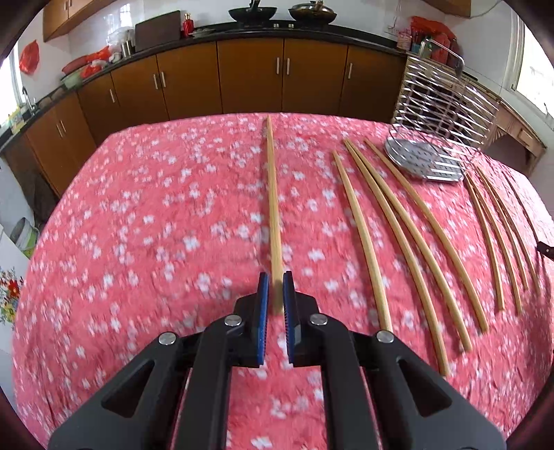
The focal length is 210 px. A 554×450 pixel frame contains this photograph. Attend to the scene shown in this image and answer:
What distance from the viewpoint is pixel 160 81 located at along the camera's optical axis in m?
0.915

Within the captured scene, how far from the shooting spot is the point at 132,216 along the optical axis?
0.160 m

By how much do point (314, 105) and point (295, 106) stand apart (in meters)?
0.117

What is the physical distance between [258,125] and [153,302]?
0.771 ft

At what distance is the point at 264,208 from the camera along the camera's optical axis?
0.167 meters

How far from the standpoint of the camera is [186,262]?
136 millimetres

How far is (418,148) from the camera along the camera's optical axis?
22.7cm

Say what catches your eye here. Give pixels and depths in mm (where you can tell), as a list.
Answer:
- wire utensil rack [440, 114]
- pink flowered tablecloth [155, 225]: 154 mm

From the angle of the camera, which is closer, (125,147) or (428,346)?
(428,346)

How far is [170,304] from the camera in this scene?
0.385 feet

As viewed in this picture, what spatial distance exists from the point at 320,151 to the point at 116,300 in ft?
0.777

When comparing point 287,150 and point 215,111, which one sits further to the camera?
point 215,111

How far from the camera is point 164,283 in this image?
12.5cm

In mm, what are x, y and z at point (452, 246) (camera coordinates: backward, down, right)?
(-141, 19, 155)

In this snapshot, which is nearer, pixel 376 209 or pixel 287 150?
pixel 376 209

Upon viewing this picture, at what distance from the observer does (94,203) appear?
168mm

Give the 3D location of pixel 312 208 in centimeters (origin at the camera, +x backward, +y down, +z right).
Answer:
(-17.0, -1.3, 2.9)

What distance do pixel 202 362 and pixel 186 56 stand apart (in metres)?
1.336
